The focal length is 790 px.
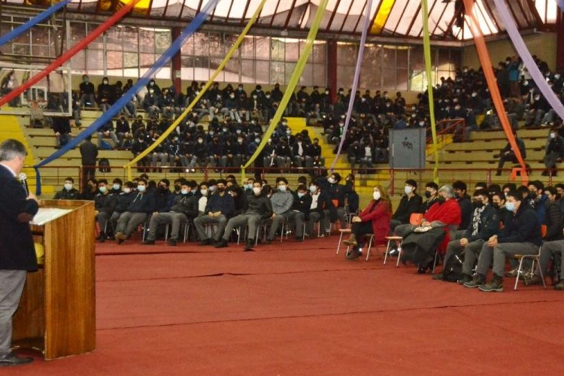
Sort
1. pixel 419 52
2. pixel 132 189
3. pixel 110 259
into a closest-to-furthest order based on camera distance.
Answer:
pixel 110 259, pixel 132 189, pixel 419 52

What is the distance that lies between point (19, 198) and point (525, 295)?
226 inches

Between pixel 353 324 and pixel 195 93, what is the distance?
19844 millimetres

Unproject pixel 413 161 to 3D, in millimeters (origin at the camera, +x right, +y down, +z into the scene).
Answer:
(2774, -561, 16537)

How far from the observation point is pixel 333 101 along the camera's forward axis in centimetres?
3062

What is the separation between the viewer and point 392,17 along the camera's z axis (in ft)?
102

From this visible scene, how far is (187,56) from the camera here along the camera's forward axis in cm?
2945

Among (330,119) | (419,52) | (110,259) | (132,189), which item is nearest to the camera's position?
(110,259)

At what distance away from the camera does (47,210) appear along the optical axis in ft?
20.0

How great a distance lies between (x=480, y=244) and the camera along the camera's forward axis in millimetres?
9712

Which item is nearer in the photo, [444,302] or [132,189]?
[444,302]

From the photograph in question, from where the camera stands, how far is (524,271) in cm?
980

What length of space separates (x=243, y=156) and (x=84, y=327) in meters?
16.1

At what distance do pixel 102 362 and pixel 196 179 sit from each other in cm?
1399

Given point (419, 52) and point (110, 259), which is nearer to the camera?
point (110, 259)

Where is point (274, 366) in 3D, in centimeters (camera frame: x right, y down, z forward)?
(-5, 126, 554)

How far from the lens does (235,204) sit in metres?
15.1

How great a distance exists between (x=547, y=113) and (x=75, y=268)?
1843 cm

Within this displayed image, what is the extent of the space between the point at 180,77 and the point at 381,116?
749 cm

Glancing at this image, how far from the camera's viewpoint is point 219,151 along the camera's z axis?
21.8m

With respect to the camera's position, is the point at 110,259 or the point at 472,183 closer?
the point at 110,259

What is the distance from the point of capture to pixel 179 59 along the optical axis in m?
28.8

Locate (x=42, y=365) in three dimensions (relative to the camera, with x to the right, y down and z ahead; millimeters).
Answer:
(-1691, 1251, 5587)
